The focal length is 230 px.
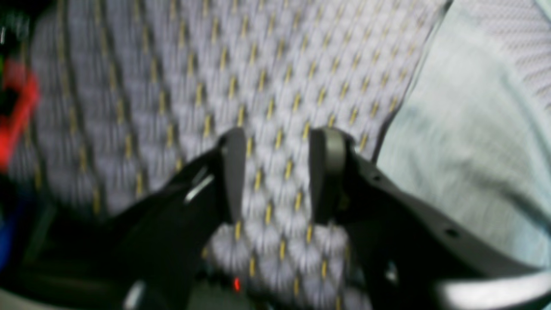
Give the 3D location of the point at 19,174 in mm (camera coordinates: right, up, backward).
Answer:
(-173, -11, -152)

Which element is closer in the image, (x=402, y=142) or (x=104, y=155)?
(x=104, y=155)

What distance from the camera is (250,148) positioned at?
200mm

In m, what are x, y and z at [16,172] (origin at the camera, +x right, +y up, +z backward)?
(-0.175, -0.010, -0.152)

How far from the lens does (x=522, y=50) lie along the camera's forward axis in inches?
13.61

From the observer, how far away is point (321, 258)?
0.641 ft

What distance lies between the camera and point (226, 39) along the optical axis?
0.21 meters

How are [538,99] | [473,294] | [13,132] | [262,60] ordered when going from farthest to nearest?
[538,99]
[262,60]
[13,132]
[473,294]

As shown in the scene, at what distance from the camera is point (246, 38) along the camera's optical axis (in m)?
0.22

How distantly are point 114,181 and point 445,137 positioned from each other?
326 mm

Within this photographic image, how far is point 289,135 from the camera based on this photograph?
0.699ft

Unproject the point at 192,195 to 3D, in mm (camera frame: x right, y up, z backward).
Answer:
(-29, -13, -78)

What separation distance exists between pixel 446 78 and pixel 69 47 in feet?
1.26

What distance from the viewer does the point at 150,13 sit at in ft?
0.66

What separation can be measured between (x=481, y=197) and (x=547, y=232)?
0.369 ft

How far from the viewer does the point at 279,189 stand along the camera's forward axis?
0.20 metres

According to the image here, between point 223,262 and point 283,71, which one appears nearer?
point 223,262

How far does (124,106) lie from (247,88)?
0.322 ft

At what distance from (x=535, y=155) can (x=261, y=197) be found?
37.6 cm

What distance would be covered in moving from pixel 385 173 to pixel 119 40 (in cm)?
26.5

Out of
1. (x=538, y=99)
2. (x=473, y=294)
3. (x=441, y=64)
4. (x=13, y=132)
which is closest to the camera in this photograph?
(x=473, y=294)

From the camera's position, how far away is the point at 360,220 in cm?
8.7

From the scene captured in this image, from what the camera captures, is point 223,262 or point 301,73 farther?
point 301,73
